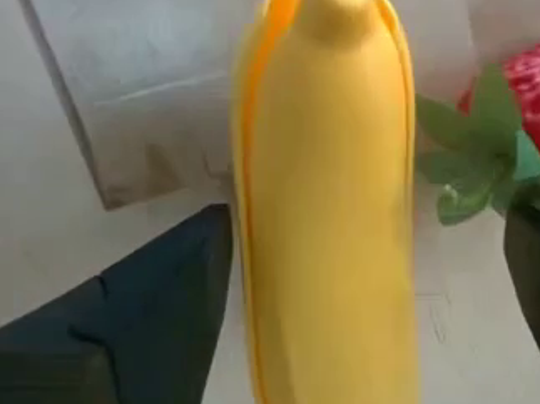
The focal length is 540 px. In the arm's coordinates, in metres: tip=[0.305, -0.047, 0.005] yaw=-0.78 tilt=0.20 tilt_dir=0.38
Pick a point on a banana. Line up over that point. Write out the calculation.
Banana: at (321, 197)
Going straight down, the gripper lands at: (385, 231)
Gap right in the picture: about -0.014 m
Gap up in the picture: about 0.013 m
Picture right, in the arm's axes = (cos(yaw), sin(yaw)) = (cos(-0.78), sin(-0.78)) = (0.711, -0.703)
Picture up, in the arm's axes = (-sin(yaw), cos(yaw)) = (0.703, 0.711)
Move = gap right * picture right + gap up * picture up = -0.014 * (0.711, -0.703) + 0.013 * (0.703, 0.711) = (-0.001, 0.019) m
Goal = tip + move = (0.305, -0.047) + (-0.001, 0.019) = (0.304, -0.028) m
Distance to move = sqrt((-0.001)^2 + 0.019^2) = 0.019 m
Lined up to begin with (within 0.02 m)? 0.019 < 0.02, so yes
